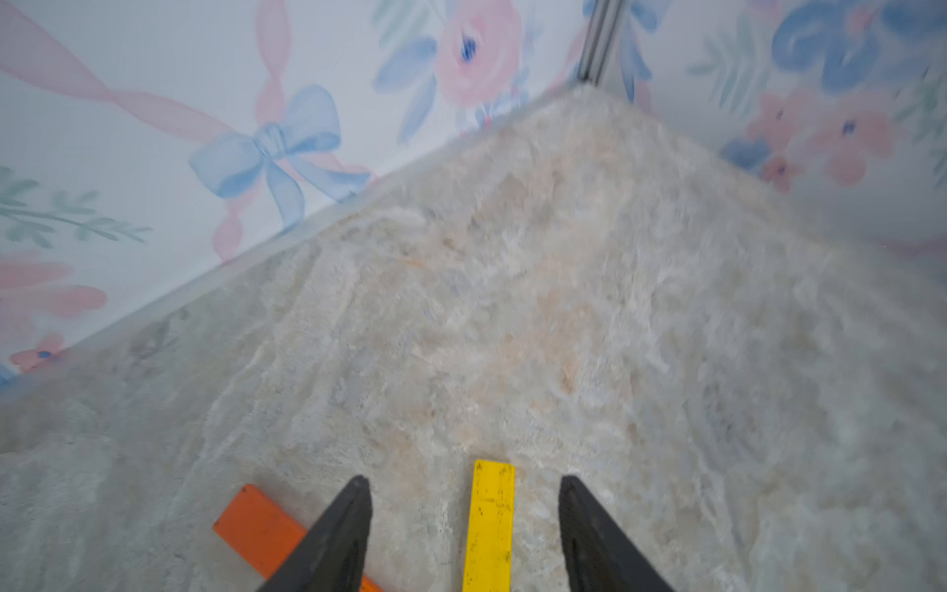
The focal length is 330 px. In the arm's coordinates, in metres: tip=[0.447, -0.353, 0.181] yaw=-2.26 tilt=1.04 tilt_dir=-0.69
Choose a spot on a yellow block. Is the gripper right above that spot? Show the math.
Yellow block: at (489, 523)
Where the gripper would land: (469, 512)
Gap right in the picture ≈ 0.014 m
Gap up in the picture ≈ -0.006 m
Picture right, in the arm's axes = (cos(yaw), sin(yaw)) = (cos(-2.26), sin(-2.26)) = (-0.636, -0.772)
Picture up, in the arm's axes = (-sin(yaw), cos(yaw)) = (0.772, -0.636)
Move = gap right · picture right + gap up · picture up = 0.014 · (-0.636, -0.772) + (-0.006) · (0.772, -0.636) = (-0.014, -0.007) m
New position = tip + move = (0.447, -0.353) + (-0.014, -0.007) = (0.433, -0.360) m
Distance to move = √((-0.014)² + (-0.007)²) = 0.016 m
Lined up (within 0.02 m)? 0.016 < 0.02, so yes
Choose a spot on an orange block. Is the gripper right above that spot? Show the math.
Orange block: at (255, 529)
Where the gripper would land: (469, 512)
Gap right in the picture ≈ -0.141 m
Gap up in the picture ≈ -0.008 m
Picture right, in the arm's axes = (cos(yaw), sin(yaw)) = (cos(-2.26), sin(-2.26)) = (-0.636, -0.772)
Picture up, in the arm's axes = (-sin(yaw), cos(yaw)) = (0.772, -0.636)
Move = gap right · picture right + gap up · picture up = -0.141 · (-0.636, -0.772) + (-0.008) · (0.772, -0.636) = (0.083, 0.114) m
New position = tip + move = (0.447, -0.353) + (0.083, 0.114) = (0.530, -0.239) m
Distance to move = √(0.083² + 0.114²) = 0.141 m
Lined up (within 0.02 m)? 0.141 ≥ 0.02, so no
